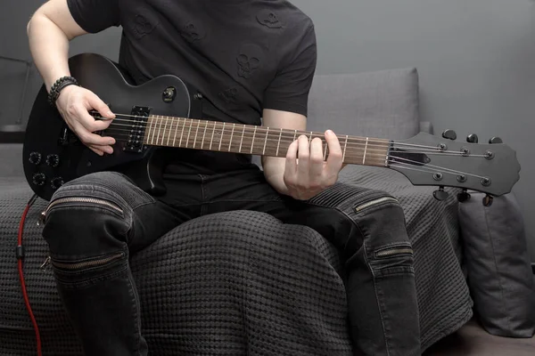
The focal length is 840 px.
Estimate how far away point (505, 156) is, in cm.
149.1
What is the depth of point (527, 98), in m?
2.45
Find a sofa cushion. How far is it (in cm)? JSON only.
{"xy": [366, 103], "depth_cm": 241.2}
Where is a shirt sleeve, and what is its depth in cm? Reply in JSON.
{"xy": [294, 78], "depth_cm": 176.4}
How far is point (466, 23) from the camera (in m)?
2.50
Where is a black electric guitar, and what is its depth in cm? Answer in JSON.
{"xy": [180, 128], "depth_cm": 162.6}
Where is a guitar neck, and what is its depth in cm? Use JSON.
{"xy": [255, 140], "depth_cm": 157.7}
